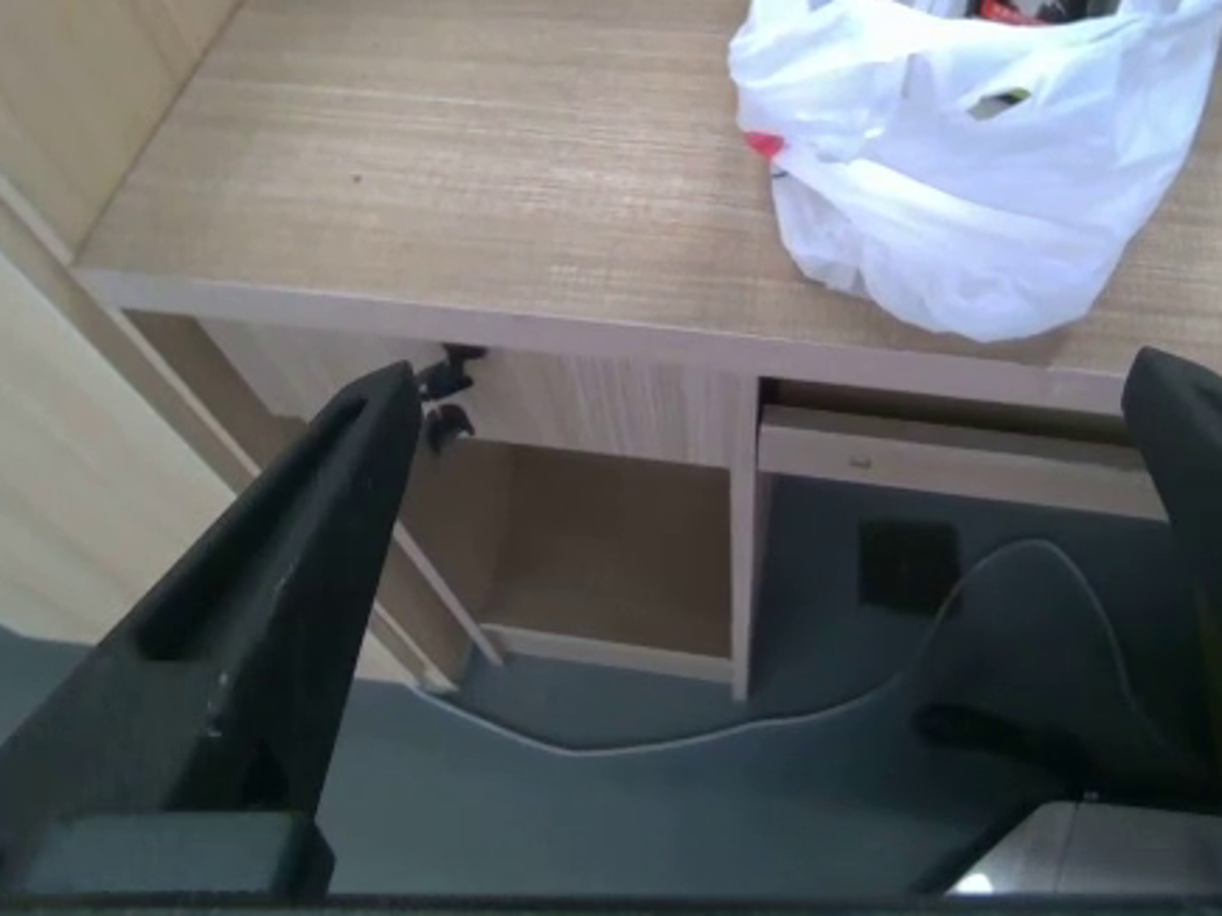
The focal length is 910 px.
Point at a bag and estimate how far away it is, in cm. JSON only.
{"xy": [967, 200], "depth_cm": 29.5}
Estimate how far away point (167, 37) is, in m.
0.43
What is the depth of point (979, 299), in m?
0.32
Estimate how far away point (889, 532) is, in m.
1.01
